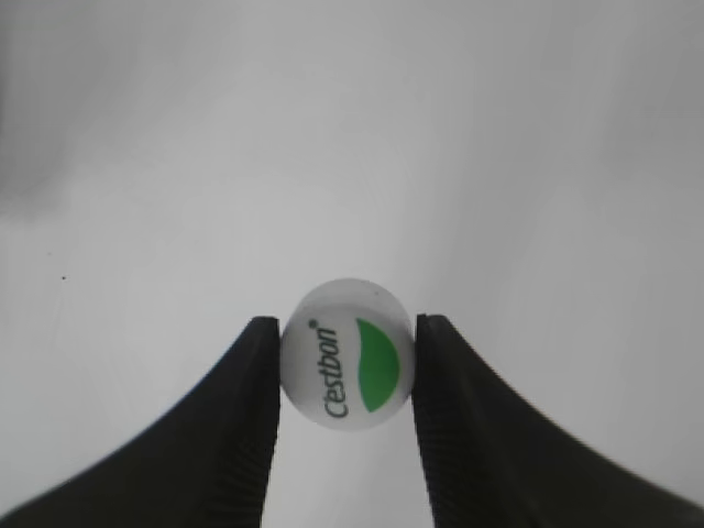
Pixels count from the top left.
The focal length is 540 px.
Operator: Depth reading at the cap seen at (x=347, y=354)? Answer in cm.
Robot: 11.9 cm
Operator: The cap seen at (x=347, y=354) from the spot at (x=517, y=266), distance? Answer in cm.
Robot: 17.9 cm
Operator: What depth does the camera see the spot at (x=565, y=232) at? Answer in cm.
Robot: 27.1 cm
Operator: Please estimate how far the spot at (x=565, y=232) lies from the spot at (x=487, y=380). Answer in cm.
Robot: 20.1 cm
